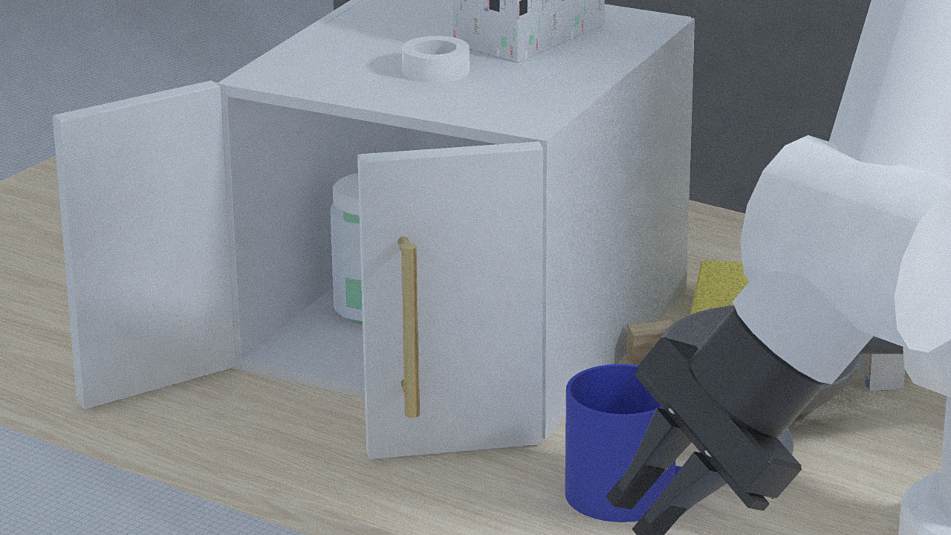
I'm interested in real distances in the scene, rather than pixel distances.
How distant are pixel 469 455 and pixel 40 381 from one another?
35.7 centimetres

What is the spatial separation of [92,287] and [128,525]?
4.809ft

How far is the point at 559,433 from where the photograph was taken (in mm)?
1876

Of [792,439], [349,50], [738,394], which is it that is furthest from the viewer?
[349,50]

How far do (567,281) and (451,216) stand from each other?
0.427ft

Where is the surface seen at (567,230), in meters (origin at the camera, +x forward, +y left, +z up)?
(1.833, -0.068, 0.027)

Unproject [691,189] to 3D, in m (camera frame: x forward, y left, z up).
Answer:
(2.540, -0.219, 0.079)

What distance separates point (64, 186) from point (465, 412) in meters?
0.337

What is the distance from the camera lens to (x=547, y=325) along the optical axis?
72.04 inches

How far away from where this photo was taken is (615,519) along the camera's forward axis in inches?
69.19

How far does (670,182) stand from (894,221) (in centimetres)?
74.7

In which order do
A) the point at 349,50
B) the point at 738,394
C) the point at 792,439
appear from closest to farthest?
the point at 738,394 → the point at 792,439 → the point at 349,50

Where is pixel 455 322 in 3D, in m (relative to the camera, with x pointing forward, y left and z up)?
(1.801, 0.014, -0.039)

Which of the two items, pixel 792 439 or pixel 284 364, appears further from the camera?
pixel 284 364

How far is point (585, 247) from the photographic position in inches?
73.65

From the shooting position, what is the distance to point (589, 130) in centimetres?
183.6

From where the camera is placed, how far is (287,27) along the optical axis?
5.058 meters

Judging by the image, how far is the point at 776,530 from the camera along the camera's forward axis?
68.78 inches

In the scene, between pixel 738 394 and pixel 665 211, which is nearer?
pixel 738 394

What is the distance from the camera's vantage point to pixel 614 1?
2510 mm

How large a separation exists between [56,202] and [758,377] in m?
1.097

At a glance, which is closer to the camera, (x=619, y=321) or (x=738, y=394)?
(x=738, y=394)

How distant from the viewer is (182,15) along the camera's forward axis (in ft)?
16.827
